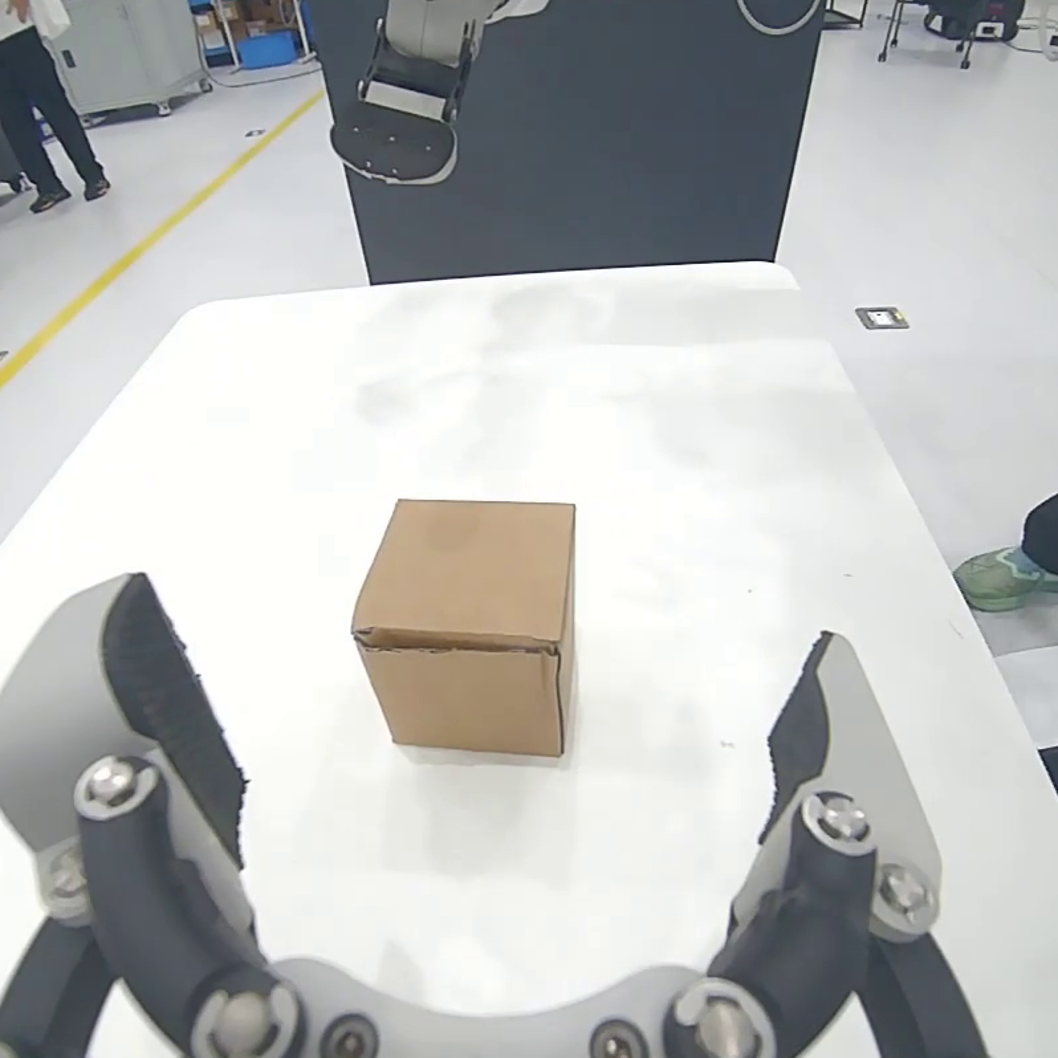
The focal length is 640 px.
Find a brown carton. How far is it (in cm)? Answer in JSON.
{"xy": [466, 605], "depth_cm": 24.1}
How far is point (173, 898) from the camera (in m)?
0.072
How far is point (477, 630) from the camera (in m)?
0.232
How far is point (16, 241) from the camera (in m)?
3.062
